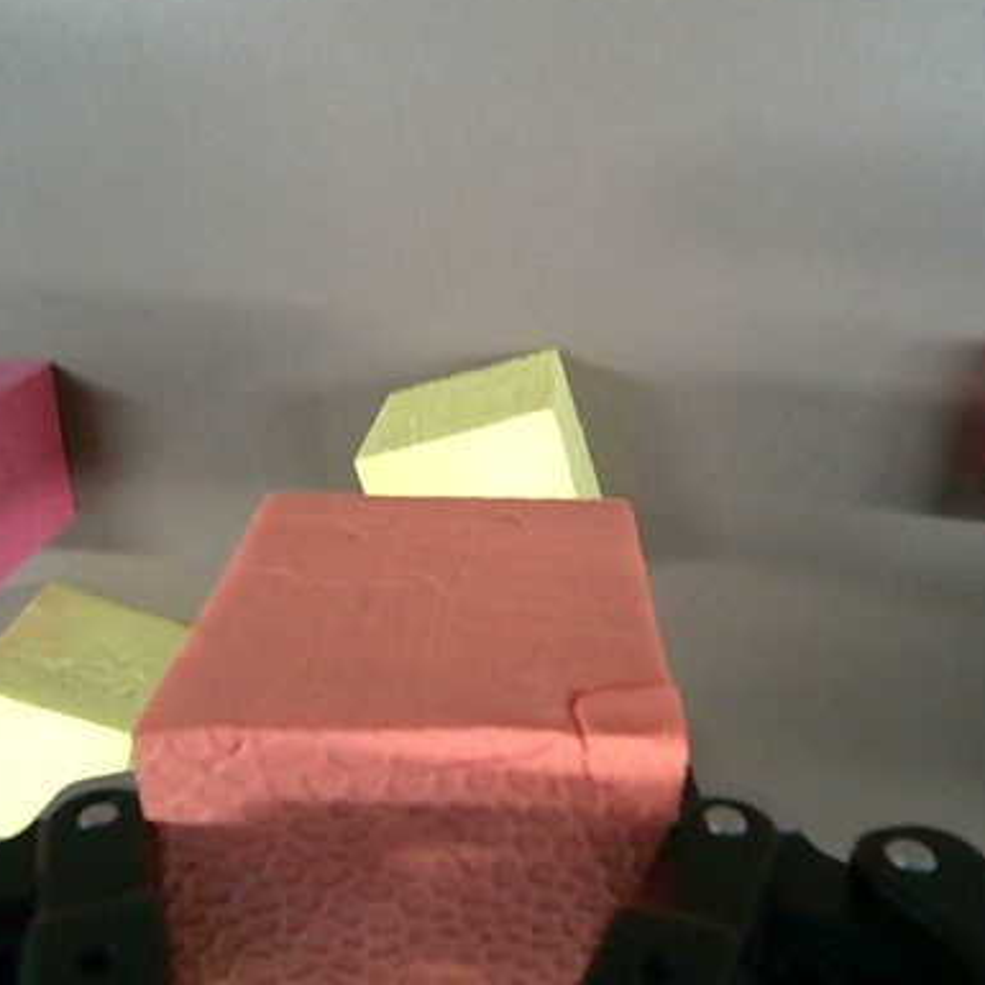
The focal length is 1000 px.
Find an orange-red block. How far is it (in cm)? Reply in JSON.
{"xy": [408, 743], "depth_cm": 10.4}
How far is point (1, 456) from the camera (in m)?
0.316
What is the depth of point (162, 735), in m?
0.104
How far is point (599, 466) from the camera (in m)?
0.340
